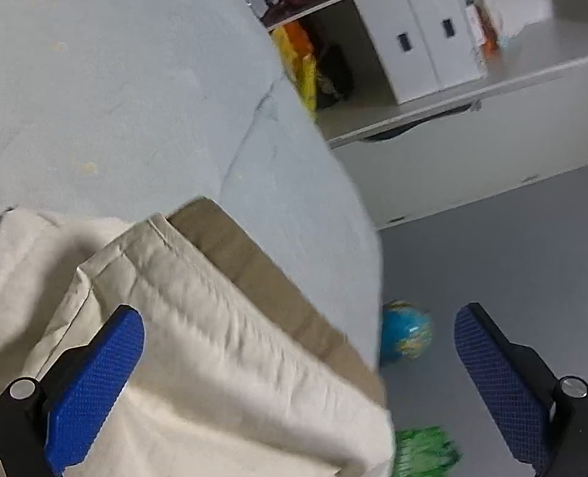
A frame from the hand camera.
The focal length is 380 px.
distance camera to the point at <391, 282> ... 2.27 m
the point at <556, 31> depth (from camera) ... 1.33 m
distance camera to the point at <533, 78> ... 1.22 m
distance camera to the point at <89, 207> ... 0.36 m
